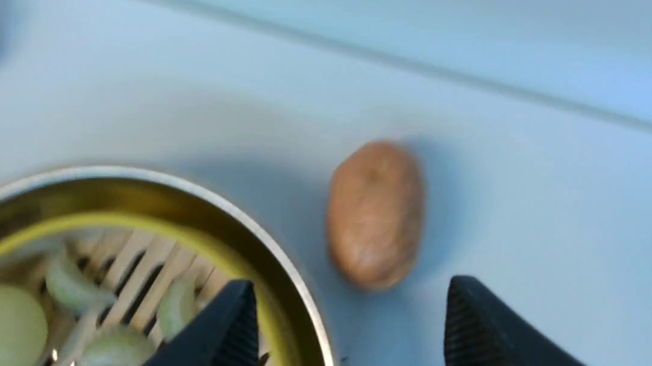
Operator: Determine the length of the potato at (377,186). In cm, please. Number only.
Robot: 10.1
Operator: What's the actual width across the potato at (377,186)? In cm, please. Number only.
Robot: 6.3
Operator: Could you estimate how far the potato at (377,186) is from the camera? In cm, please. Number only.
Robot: 34.3
